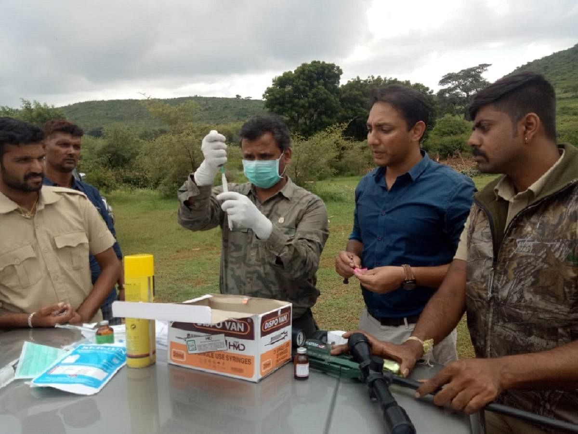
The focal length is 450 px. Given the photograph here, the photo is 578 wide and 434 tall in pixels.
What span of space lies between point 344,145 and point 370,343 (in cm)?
1904

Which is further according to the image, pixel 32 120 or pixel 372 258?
pixel 32 120

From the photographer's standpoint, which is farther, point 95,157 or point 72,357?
point 95,157

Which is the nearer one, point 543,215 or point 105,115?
point 543,215

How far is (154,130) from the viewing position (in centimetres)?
2581

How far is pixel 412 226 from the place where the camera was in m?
2.24

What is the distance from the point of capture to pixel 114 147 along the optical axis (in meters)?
21.2

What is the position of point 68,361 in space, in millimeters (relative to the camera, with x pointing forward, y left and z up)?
(1553, 760, -498)

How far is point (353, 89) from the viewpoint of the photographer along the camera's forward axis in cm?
3189

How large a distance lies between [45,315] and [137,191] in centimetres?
1722

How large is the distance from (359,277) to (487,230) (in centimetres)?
62

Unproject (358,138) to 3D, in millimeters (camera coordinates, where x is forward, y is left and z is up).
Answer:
(31031, -4755, 5418)

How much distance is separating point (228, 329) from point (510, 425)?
111cm

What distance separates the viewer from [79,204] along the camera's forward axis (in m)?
2.56

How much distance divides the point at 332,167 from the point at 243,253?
1825 centimetres

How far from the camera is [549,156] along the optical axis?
1640 millimetres

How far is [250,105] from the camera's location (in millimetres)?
53156

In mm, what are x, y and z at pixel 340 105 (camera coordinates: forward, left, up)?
(31031, -3562, 7671)

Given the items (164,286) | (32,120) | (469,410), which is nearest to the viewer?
(469,410)

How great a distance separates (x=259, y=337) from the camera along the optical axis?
1427mm

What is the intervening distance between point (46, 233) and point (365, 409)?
73.4 inches

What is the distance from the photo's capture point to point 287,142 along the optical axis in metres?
2.66

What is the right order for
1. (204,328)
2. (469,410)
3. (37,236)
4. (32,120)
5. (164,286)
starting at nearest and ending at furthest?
(469,410) → (204,328) → (37,236) → (164,286) → (32,120)
